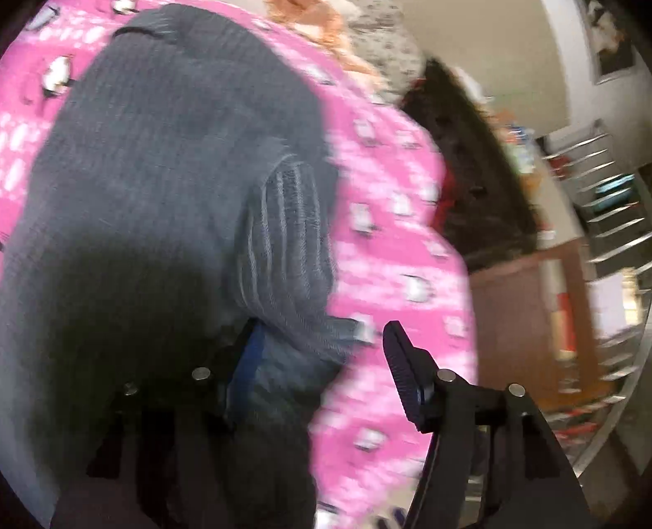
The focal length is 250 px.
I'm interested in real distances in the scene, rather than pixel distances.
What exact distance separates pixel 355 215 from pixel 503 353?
516 millimetres

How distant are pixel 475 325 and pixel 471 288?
0.311ft

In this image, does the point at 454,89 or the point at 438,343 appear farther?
the point at 454,89

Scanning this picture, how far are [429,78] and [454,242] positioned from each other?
0.827 metres

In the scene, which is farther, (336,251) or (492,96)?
(492,96)

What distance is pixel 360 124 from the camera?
1.064 feet

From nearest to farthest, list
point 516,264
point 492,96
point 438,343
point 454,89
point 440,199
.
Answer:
point 438,343 < point 516,264 < point 440,199 < point 454,89 < point 492,96

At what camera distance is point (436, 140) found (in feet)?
2.767

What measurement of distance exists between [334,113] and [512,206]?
2.055 ft

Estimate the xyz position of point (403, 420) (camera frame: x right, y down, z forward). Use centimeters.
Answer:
(9.6, 19.3, 26.4)

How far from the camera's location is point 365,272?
0.988 ft

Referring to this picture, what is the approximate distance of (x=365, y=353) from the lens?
0.907ft

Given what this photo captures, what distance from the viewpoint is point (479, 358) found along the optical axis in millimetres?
518

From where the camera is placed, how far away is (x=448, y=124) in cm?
81.1

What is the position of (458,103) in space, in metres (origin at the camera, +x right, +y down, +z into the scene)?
(0.536, -0.650, 0.775)

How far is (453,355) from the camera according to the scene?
34.6 centimetres

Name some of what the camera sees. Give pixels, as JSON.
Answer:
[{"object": "garment", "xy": [170, 169]}]

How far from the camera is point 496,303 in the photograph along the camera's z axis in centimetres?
52.0
